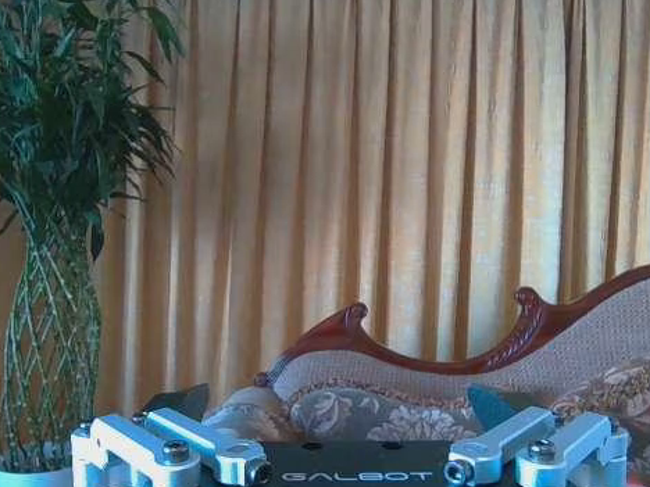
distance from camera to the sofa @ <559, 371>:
5.7 feet
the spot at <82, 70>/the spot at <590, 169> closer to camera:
The spot at <82, 70>
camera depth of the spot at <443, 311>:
7.7 feet
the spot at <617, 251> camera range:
7.7 feet
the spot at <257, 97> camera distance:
8.1 feet
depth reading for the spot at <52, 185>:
5.7 feet
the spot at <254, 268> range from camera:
8.0 feet
